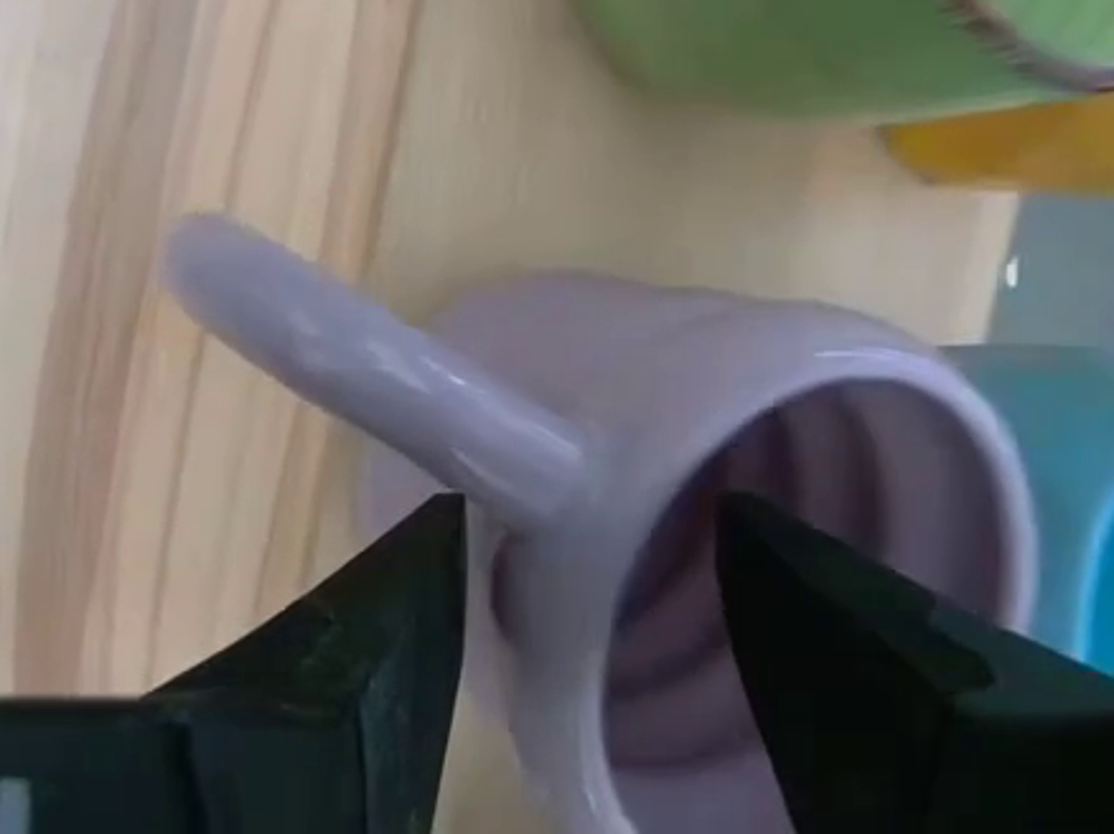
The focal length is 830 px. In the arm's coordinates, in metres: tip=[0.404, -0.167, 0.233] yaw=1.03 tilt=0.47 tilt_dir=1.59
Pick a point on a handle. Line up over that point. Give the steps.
Handle: pixel (375, 377)
Spot straight below the gripper: (601, 520)
Gap right in the picture ~ -0.029 m
Gap up in the picture ~ 0.020 m
Picture right, in the arm's axes = (cos(yaw), sin(yaw)) = (cos(1.03), sin(1.03)) = (0.515, 0.857)
Picture up, in the arm's axes = (-sin(yaw), cos(yaw)) = (-0.857, 0.515)
Move = gap right * picture right + gap up * picture up = -0.029 * (0.515, 0.857) + 0.020 * (-0.857, 0.515) = (-0.032, -0.015) m
New position = tip + move = (0.404, -0.167) + (-0.032, -0.015) = (0.372, -0.182) m
Length of the move = sqrt((-0.032)**2 + (-0.015)**2) = 0.035 m
Lined up already (within 0.02 m)? 0.035 >= 0.02, so no
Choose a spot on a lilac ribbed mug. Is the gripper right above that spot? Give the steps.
Lilac ribbed mug: pixel (581, 367)
Spot straight below the gripper: (601, 520)
Gap right in the picture ~ 0.003 m
Gap up in the picture ~ 0.019 m
Picture right, in the arm's axes = (cos(yaw), sin(yaw)) = (cos(1.03), sin(1.03)) = (0.515, 0.857)
Picture up, in the arm's axes = (-sin(yaw), cos(yaw)) = (-0.857, 0.515)
Move = gap right * picture right + gap up * picture up = 0.003 * (0.515, 0.857) + 0.019 * (-0.857, 0.515) = (-0.015, 0.012) m
New position = tip + move = (0.404, -0.167) + (-0.015, 0.012) = (0.389, -0.155) m
Length of the move = sqrt((-0.015)**2 + 0.012**2) = 0.019 m
Lined up (within 0.02 m)? 0.019 < 0.02, so yes
